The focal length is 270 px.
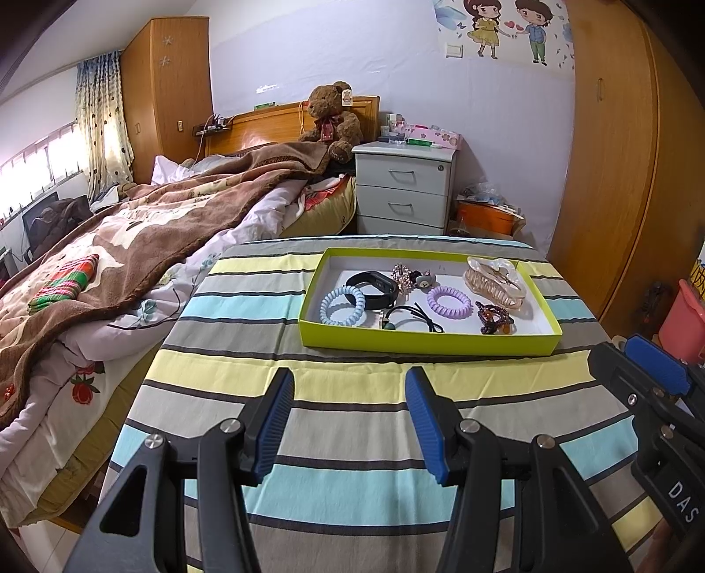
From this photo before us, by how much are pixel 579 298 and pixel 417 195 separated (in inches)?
32.03

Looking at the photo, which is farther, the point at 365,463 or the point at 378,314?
the point at 378,314

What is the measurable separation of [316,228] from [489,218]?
81.4 cm

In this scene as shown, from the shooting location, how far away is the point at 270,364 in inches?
9.93

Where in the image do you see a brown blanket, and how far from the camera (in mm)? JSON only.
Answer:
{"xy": [132, 247], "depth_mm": 589}

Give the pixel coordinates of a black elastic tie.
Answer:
(414,318)

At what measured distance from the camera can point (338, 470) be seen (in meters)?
0.17

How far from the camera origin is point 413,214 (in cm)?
105.8

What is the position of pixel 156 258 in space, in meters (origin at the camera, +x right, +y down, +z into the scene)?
(-0.464, -0.109, 0.531)

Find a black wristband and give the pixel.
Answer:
(372, 289)

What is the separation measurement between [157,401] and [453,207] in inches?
52.60

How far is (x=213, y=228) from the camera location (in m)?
0.69

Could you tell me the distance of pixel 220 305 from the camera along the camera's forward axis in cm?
32.8

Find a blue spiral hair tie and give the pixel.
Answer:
(343, 305)

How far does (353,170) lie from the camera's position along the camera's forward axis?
3.658 feet

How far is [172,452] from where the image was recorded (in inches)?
2.51

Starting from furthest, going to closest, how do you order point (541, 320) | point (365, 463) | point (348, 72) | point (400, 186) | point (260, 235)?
point (348, 72) → point (400, 186) → point (260, 235) → point (541, 320) → point (365, 463)

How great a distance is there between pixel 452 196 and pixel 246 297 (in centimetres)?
126.6

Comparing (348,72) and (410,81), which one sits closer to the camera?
(410,81)

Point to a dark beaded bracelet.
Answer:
(494, 318)

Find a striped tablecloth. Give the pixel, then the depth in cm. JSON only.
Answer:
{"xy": [353, 410], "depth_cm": 21.4}

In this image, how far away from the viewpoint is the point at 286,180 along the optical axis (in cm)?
89.8

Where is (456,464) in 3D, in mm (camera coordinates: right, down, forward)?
(31, 47, 64)
